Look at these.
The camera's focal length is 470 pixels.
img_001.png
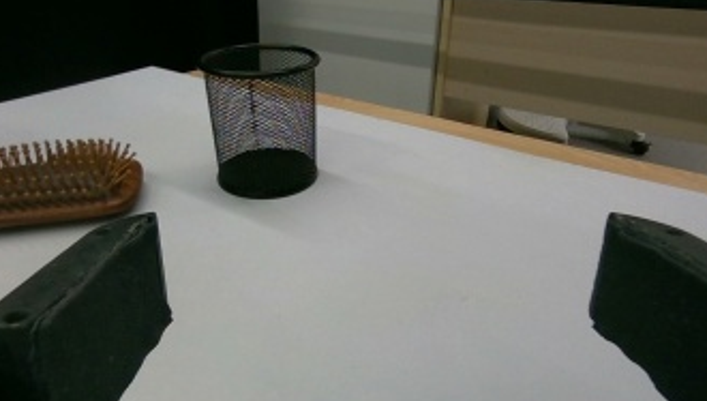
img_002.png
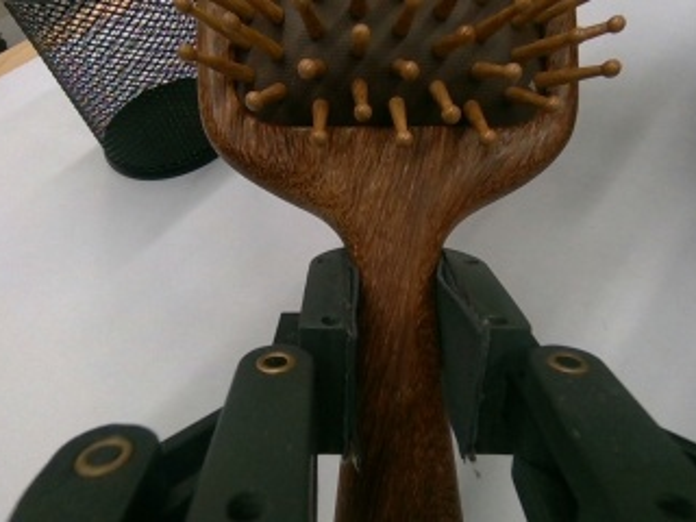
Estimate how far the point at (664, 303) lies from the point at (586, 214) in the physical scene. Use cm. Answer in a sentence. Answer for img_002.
My estimate is 4.7cm.
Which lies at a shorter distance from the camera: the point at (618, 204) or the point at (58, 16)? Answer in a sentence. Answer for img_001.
The point at (618, 204) is closer to the camera.
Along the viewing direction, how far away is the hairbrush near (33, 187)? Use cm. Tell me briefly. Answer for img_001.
Estimated at 31.6cm.
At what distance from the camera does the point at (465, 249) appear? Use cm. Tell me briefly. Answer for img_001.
Looks like 30.2cm.
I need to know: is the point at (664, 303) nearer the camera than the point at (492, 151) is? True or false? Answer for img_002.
false
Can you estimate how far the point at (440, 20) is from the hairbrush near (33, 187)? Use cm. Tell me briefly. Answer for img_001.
Estimated: 136.4cm.
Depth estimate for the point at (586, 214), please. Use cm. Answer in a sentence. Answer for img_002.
It's about 19.9cm away.
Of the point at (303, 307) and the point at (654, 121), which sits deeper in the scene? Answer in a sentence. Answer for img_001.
The point at (654, 121) is farther.
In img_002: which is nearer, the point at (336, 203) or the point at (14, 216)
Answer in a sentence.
It looks like the point at (336, 203) is nearer.
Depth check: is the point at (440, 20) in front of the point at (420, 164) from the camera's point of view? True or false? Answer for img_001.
false
